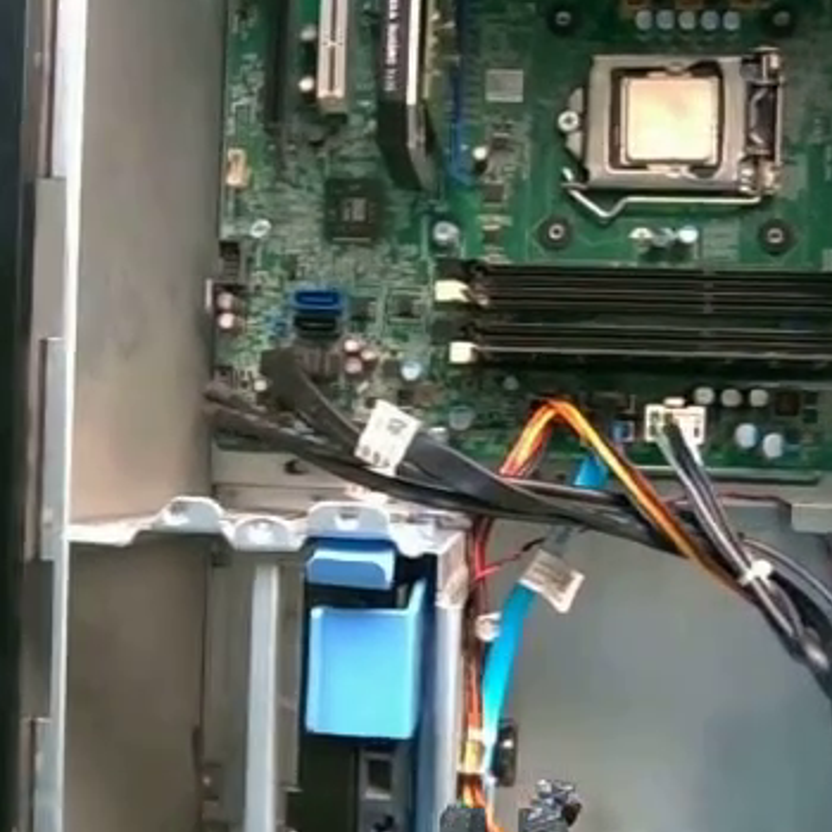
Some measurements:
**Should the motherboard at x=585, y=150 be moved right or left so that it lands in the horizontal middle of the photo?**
Left.

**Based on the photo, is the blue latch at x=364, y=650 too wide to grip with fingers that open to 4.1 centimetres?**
No.

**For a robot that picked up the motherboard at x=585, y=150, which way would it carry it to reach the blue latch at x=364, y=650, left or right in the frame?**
Left.

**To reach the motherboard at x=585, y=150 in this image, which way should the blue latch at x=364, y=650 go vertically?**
Up.

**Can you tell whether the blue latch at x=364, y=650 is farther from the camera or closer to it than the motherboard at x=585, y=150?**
Closer.

